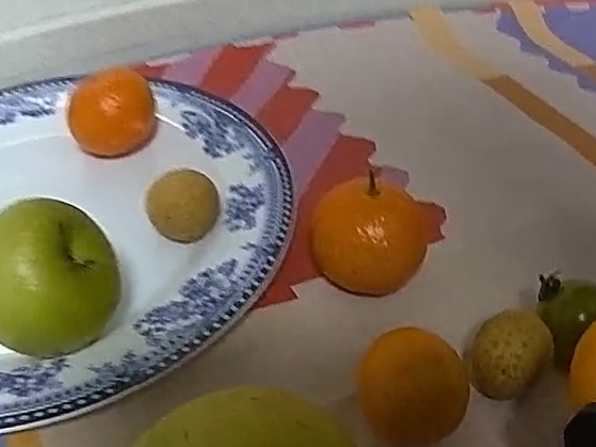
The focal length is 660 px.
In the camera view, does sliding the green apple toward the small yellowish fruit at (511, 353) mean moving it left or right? Right
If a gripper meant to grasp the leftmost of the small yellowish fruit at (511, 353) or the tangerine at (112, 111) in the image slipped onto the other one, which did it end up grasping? The small yellowish fruit
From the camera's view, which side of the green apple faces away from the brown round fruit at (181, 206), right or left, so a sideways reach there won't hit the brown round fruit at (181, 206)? Left
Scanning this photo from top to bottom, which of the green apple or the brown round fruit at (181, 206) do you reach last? The green apple
